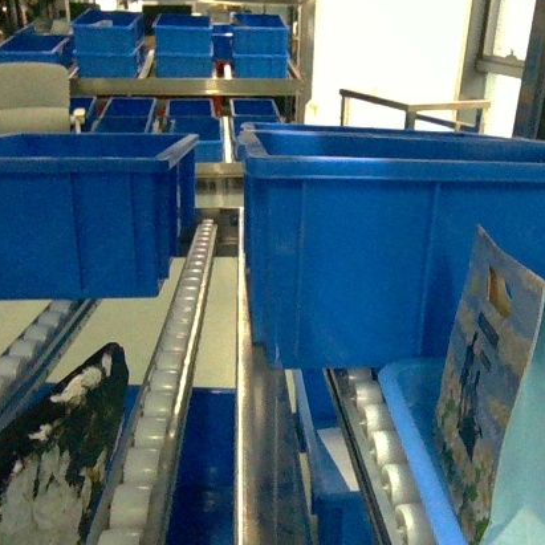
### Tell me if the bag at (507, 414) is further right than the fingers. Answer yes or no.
Yes

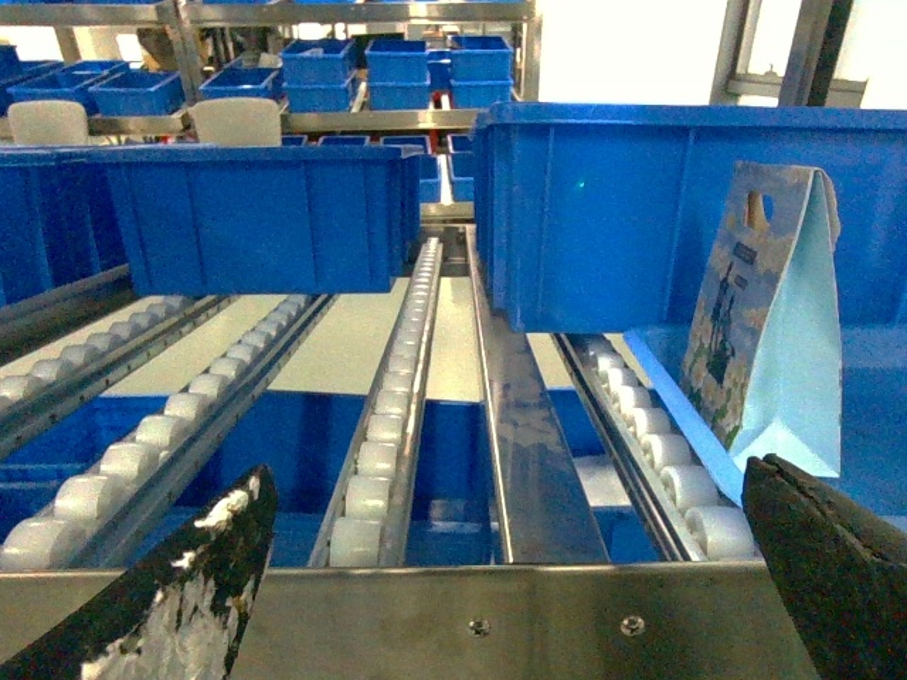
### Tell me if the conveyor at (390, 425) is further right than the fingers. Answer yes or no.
No

